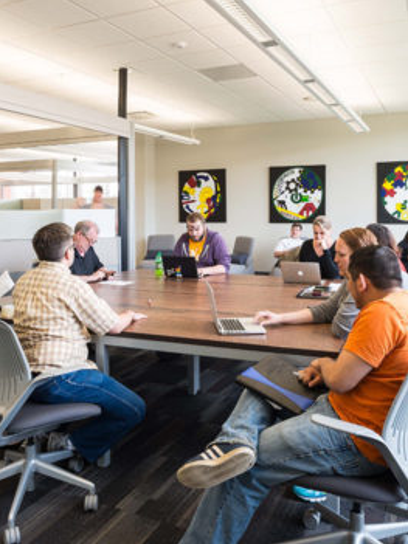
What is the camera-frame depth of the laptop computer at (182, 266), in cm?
399.6
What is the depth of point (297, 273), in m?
3.707
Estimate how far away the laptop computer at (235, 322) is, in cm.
225.6
